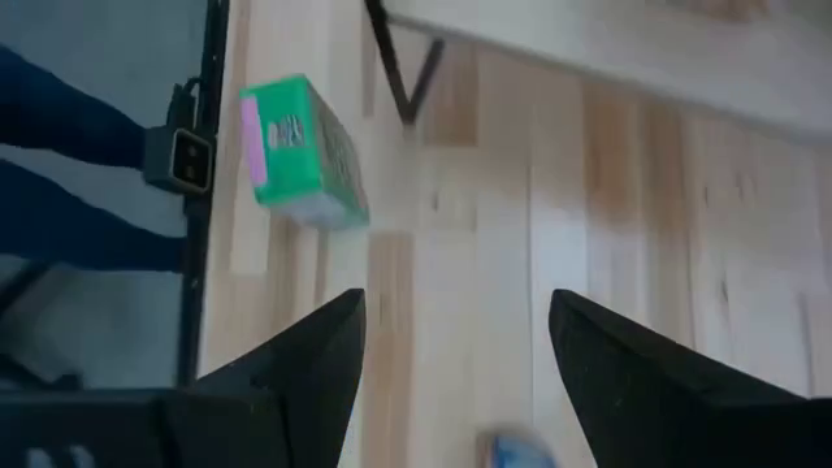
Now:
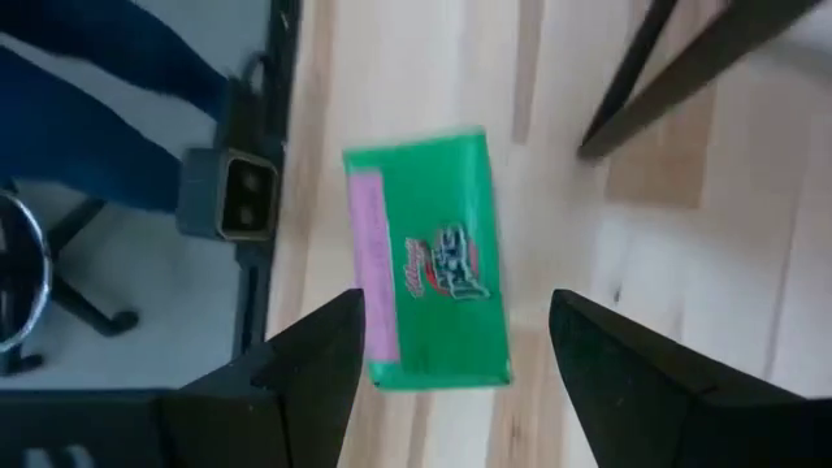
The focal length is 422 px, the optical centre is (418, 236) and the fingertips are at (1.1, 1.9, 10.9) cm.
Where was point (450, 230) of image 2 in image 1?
[288, 116]
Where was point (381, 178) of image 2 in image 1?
[257, 100]
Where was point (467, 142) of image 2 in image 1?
[298, 82]
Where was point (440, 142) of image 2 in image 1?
[285, 81]
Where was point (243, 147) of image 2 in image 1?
[187, 128]
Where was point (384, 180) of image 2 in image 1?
[258, 101]
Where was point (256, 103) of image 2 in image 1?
[195, 102]
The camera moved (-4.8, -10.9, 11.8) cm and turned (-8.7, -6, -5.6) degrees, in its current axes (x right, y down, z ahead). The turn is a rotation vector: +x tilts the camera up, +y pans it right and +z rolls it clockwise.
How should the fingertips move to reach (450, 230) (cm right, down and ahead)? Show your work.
In image 1: (288, 116)
Lens distortion: small
Corrected for the turn = (288, 116) rotated by (8.7, 6, 5.6) degrees = (345, 37)
Parallax in y = 37 - 230 = -193 px
Pixels from centre = 37 - 236 = -199 px
Depth = (focal length · move down - pixels from centre · move ahead) / parallax = (422 · (-10.9) - (-199) · 11.8) / (-193) = (-4599.8 - (-2348.2)) / (-193) = -2251.6 / (-193) = 11.7 cm
Right of the camera = (x - centre x) · depth / focal length = (450 - 418) · 11.7 / 422 = 0.9 cm
Down from the camera = (y - centre y) · depth / focal length = (230 - 236) · 11.7 / 422 = -0.2 cm
Offset = (right, down, depth) - fingertips = (0.9, -0.2, 11.7) - (1.1, 1.9, 10.9) = (-0.2, -2.1, 0.8) cm
Would the fingertips close on that exact spot? maybe
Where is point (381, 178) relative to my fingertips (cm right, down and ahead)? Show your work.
In image 1: (257, 100)
Lens distortion: small
Corrected for the turn = (257, 100) rotated by (8.7, 6, 5.6) degrees = (315, 17)
Parallax in y = 17 - 178 = -161 px
Pixels from centre = 17 - 236 = -219 px
Depth = (focal length · move down - pixels from centre · move ahead) / parallax = (422 · (-10.9) - (-219) · 11.8) / (-161) = (-4599.8 - (-2584.2)) / (-161) = -2015.6 / (-161) = 12.5 cm
Right of the camera = (x - centre x) · depth / focal length = (381 - 418) · 12.5 / 422 = -1.1 cm
Down from the camera = (y - centre y) · depth / focal length = (178 - 236) · 12.5 / 422 = -1.7 cm
Offset = (right, down, depth) - fingertips = (-1.1, -1.7, 12.5) - (1.1, 1.9, 10.9) = (-2.2, -3.6, 1.6) cm
Would the fingertips close on that exact spot? no
